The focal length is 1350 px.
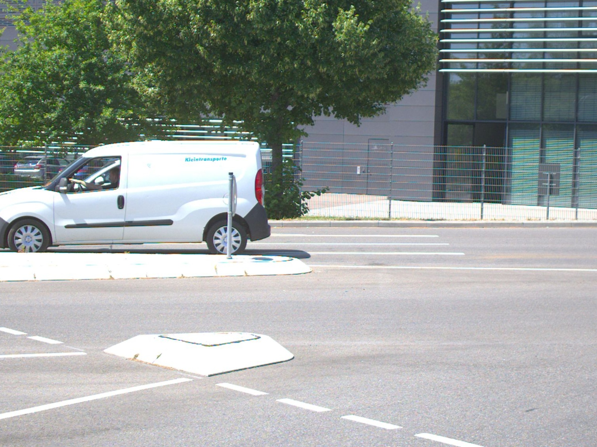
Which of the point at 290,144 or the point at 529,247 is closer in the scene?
the point at 529,247

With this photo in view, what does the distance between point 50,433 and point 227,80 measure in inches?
917

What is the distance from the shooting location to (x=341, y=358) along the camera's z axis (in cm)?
1176

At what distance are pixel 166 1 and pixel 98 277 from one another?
1226 cm

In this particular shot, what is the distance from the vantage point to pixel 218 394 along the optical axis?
986 cm

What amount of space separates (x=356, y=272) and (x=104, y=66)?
2187 centimetres

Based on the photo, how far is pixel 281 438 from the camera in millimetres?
8373

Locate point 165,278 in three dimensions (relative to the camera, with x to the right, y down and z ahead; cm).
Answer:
(-179, 74, 1827)

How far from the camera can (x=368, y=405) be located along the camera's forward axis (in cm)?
954

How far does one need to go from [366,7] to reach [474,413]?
21.7m

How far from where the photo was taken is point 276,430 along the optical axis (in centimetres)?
857

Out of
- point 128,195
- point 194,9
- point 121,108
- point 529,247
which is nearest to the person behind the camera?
point 128,195

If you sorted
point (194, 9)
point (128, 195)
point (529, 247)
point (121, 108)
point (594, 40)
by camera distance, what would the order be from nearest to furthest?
point (128, 195) < point (529, 247) < point (194, 9) < point (121, 108) < point (594, 40)

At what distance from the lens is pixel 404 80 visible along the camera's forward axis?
31.0 meters

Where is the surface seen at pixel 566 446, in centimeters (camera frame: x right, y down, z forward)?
(163, 136, 825)

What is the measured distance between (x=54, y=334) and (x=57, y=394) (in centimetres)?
309

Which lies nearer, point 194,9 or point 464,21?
point 194,9

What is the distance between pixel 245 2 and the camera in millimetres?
29036

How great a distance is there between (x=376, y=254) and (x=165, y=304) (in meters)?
7.44

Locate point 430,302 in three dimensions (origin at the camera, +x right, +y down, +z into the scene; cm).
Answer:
(157, 94, 1609)

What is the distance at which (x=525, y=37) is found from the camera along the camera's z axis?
2125 inches

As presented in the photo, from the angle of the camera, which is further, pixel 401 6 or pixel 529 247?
pixel 401 6

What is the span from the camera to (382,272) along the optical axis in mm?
19690
